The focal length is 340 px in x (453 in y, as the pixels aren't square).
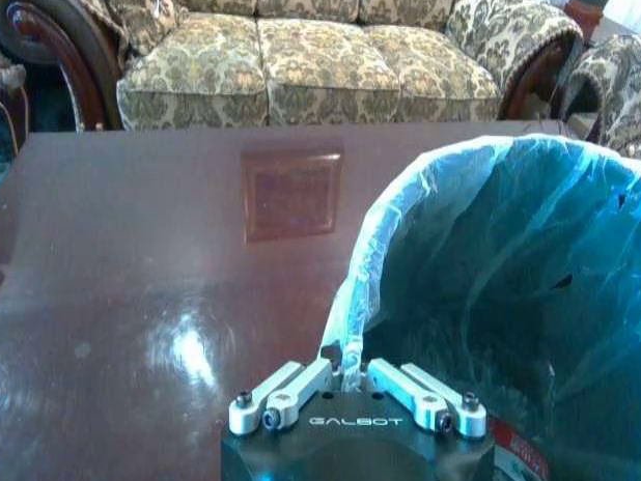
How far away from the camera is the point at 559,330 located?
286 mm

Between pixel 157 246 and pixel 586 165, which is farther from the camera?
pixel 157 246

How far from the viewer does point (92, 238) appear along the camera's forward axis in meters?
0.647

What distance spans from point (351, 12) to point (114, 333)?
5.380ft

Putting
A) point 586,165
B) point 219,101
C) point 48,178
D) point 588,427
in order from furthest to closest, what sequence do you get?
point 219,101 > point 48,178 > point 588,427 > point 586,165

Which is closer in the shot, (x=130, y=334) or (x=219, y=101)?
(x=130, y=334)

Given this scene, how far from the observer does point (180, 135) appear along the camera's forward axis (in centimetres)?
89.7

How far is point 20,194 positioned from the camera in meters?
0.705

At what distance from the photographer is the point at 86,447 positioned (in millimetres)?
432

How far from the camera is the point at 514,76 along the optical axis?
1482 millimetres

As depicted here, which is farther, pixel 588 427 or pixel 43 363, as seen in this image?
pixel 43 363

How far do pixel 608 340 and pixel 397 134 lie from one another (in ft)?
2.692

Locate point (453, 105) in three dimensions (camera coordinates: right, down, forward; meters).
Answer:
(0.583, -0.444, 1.455)

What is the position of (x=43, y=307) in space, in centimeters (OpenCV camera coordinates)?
(-44.6, 8.1, 54.8)

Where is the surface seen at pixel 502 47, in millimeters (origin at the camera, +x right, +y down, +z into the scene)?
(846, -674, 1536)

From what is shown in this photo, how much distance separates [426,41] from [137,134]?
1399 millimetres

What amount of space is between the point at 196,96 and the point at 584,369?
124.5cm

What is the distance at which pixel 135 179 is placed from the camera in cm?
77.0

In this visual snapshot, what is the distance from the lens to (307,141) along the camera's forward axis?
0.944 metres

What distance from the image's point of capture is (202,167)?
0.822 metres

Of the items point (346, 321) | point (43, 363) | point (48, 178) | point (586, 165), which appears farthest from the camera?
point (48, 178)

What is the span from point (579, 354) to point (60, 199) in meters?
0.879

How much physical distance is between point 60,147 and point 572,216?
1.003 meters
